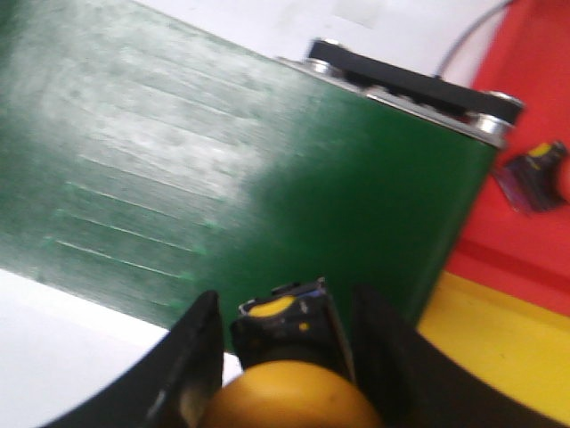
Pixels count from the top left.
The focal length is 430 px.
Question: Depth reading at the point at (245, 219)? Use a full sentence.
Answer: From the viewpoint of this photo, the point at (245, 219) is 188 millimeters away.

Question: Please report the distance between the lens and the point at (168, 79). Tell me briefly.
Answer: The point at (168, 79) sits 179 millimeters from the camera.

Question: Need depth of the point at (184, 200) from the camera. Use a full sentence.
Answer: In camera coordinates, the point at (184, 200) has a depth of 186 millimeters.

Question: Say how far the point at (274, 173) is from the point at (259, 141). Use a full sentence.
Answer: The actual distance between the point at (274, 173) and the point at (259, 141) is close to 15 millimeters.

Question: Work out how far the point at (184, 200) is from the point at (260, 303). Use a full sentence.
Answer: A string stretched from the point at (184, 200) to the point at (260, 303) would measure 85 millimeters.

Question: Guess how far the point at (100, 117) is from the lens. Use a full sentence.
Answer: The range from the camera to the point at (100, 117) is 182 millimeters.

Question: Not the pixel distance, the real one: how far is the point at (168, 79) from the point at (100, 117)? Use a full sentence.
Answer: The vector from the point at (168, 79) to the point at (100, 117) has a length of 33 millimeters.

